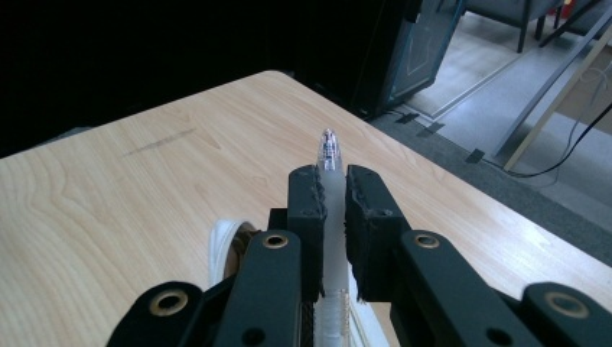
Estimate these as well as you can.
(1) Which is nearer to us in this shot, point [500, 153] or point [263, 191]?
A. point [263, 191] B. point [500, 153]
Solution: A. point [263, 191]
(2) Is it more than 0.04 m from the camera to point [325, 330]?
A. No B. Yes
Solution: B. Yes
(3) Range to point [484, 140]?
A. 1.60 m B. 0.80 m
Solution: A. 1.60 m
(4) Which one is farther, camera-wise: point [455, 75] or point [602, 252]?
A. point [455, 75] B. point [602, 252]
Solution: A. point [455, 75]
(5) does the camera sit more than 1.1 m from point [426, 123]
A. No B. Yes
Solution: B. Yes
